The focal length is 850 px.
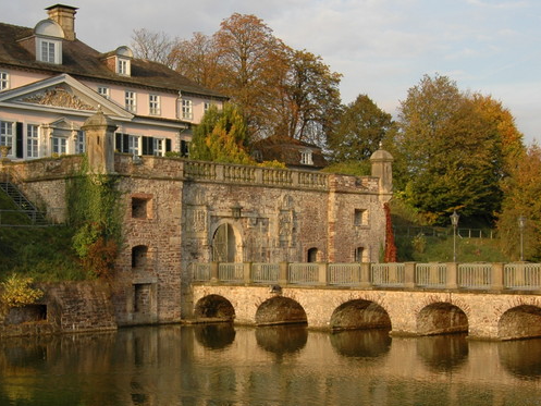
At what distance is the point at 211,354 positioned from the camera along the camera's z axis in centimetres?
2641

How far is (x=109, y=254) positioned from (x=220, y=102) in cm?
2408

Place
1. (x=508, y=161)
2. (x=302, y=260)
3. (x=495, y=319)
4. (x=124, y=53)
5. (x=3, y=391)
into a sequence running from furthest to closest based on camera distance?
(x=508, y=161) > (x=124, y=53) > (x=302, y=260) > (x=495, y=319) > (x=3, y=391)

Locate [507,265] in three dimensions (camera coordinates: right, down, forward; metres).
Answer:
(7.58, 2.01, 28.24)

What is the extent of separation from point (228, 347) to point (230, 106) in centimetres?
2204

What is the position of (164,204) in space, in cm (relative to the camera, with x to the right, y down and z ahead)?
(-445, 4, 3577)

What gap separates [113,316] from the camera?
108 feet

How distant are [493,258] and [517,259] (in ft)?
5.55

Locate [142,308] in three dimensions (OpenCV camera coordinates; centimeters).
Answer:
(-527, 434, 3465)

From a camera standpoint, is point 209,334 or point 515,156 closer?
point 209,334

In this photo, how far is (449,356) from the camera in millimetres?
26004

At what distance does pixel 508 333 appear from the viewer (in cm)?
2891

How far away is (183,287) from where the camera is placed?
36.2m

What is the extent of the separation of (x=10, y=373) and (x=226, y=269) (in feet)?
51.5

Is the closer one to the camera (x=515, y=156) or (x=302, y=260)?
(x=302, y=260)

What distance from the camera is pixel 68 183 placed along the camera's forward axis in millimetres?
34830

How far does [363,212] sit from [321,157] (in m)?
24.8

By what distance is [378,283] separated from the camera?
103 feet

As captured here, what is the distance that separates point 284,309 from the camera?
117ft

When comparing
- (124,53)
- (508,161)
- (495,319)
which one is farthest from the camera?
(508,161)

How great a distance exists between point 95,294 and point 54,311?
6.37 feet

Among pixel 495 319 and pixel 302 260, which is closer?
pixel 495 319

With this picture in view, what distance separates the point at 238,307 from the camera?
3510 cm
